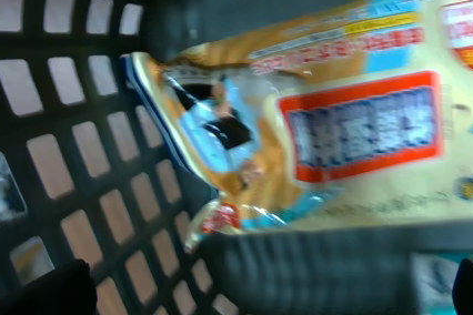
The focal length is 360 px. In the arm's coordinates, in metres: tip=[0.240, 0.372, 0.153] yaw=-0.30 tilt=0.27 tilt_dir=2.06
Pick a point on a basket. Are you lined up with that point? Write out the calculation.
Basket: pixel (50, 144)
Going straight down, the gripper lands at: (312, 162)
Gap right in the image ≈ -0.106 m
Gap up in the image ≈ 0.019 m
Image right, in the arm's axes = (cos(yaw), sin(yaw)) = (cos(-0.30), sin(-0.30)) = (0.955, -0.296)
Image up, in the arm's axes = (-sin(yaw), cos(yaw)) = (0.296, 0.955)
Move = gap right × image right + gap up × image up = -0.106 × (0.955, -0.296) + 0.019 × (0.296, 0.955) = (-0.096, 0.050) m
Goal = tip + move = (0.240, 0.372) + (-0.096, 0.050) = (0.144, 0.422) m
Distance to move = √((-0.096)² + 0.050²) = 0.108 m
Lined up (within 0.02 m)? 0.108 ≥ 0.02, so no
